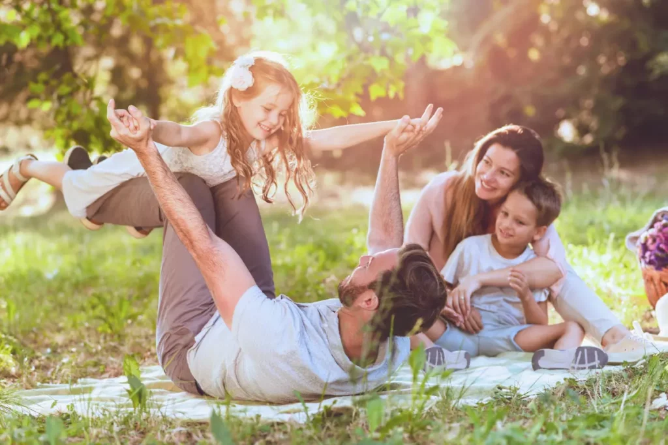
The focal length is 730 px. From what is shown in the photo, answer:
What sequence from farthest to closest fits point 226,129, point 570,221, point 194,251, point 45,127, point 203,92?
point 203,92
point 45,127
point 570,221
point 226,129
point 194,251

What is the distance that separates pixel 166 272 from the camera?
321 cm

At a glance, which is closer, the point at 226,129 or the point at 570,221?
the point at 226,129

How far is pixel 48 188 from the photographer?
584 inches

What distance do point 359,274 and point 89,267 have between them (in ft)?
12.5

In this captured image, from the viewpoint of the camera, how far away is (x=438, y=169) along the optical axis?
42.6 feet

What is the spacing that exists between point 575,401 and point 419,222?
170 cm

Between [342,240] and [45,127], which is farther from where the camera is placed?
[45,127]

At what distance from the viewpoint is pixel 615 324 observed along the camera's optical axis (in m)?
3.62

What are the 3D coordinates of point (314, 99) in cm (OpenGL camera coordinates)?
(-13, 84, -500)

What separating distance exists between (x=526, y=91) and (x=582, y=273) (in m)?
7.70

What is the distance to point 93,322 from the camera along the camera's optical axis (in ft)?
14.7

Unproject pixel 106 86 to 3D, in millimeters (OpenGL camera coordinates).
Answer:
(-4087, 2444, -13102)

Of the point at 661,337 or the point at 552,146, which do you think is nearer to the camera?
the point at 661,337

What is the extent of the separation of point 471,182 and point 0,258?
4.48 meters

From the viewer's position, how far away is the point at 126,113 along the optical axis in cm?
247

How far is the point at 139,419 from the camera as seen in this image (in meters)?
2.47

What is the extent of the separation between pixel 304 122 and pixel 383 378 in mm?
1353

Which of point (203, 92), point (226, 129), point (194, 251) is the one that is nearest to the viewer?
point (194, 251)

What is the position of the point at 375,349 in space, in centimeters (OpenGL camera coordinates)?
(15, -46, -262)

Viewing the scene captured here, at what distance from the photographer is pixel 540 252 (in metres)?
3.87

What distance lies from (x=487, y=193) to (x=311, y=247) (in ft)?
6.98

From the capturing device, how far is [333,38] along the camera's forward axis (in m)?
5.11
